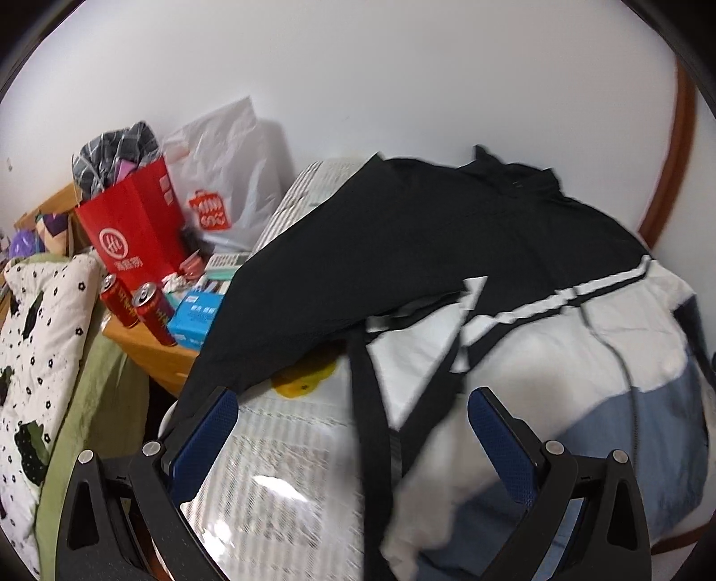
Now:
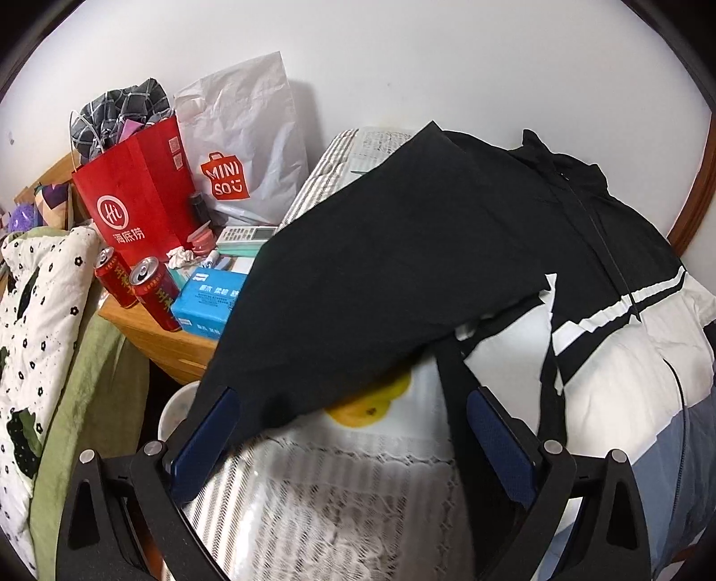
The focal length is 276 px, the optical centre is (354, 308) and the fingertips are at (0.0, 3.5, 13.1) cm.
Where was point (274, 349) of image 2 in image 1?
[239, 344]
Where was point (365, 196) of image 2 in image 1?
[315, 225]
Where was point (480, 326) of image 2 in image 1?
[394, 323]
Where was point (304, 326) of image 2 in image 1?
[260, 326]
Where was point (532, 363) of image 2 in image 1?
[433, 349]
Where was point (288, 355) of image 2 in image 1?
[248, 347]
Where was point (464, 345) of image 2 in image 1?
[371, 335]
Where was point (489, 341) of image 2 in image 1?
[395, 332]
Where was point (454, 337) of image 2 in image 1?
[364, 330]
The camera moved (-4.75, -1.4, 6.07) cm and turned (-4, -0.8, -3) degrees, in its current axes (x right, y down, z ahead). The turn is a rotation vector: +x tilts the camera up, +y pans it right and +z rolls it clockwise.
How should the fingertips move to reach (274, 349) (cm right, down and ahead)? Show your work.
Match in image 1: (239, 344)
Lens distortion: too large to triangulate
Estimated depth ≈ 15.9 cm
Right of the camera ≈ -4.7 cm
Down from the camera ≈ 2.5 cm
From the fingertips = (right, down, depth) − fingertips = (-4.7, 2.5, 15.9) − (0.0, 3.5, 13.1) = (-4.7, -1.0, 2.8) cm
Between the fingers? no
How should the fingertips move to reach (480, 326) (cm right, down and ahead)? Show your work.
Match in image 1: (394, 323)
Lens distortion: too large to triangulate
Estimated depth ≈ 16.6 cm
Right of the camera ≈ 8.2 cm
Down from the camera ≈ 1.2 cm
From the fingertips = (right, down, depth) − fingertips = (8.2, 1.2, 16.6) − (0.0, 3.5, 13.1) = (8.2, -2.3, 3.5) cm
Between the fingers? no
